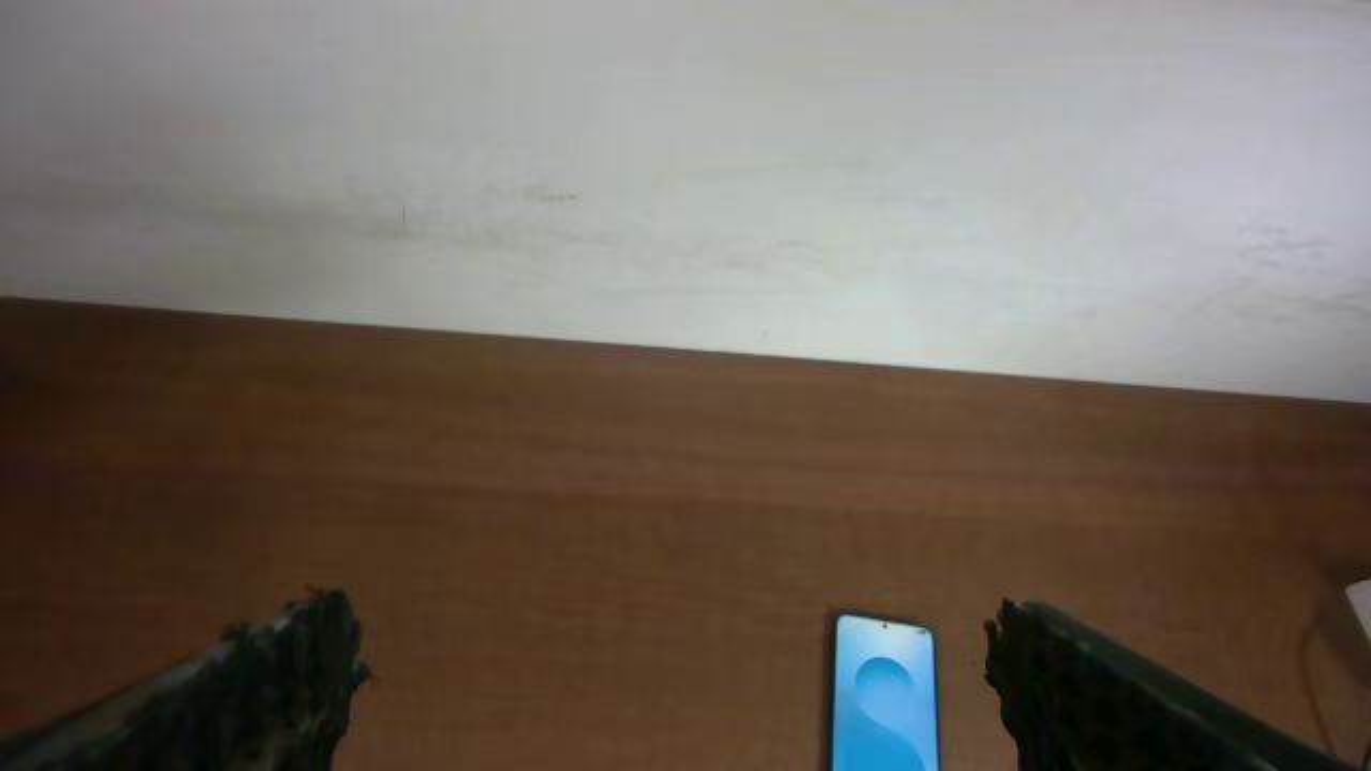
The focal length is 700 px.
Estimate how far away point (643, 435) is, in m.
0.597
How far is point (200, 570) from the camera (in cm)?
49.8
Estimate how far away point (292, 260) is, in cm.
55.9
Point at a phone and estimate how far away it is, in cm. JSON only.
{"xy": [883, 649], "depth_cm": 51.1}
